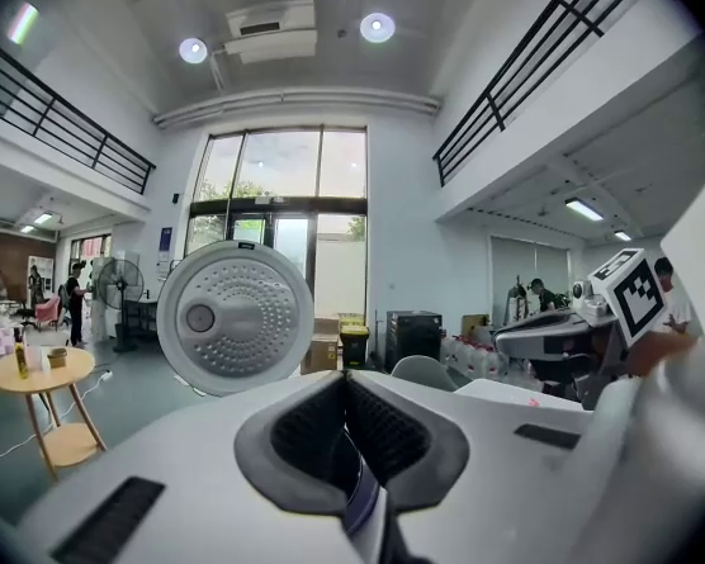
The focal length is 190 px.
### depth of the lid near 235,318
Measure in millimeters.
Approximately 316 millimeters.

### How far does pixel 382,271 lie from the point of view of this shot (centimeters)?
Approximately 363.4 centimeters.

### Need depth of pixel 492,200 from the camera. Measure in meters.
Approximately 3.152 meters.

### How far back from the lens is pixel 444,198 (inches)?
Approximately 131.2 inches.

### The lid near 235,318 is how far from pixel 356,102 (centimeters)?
Approximately 519.3 centimeters.

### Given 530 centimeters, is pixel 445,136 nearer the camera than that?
Yes.

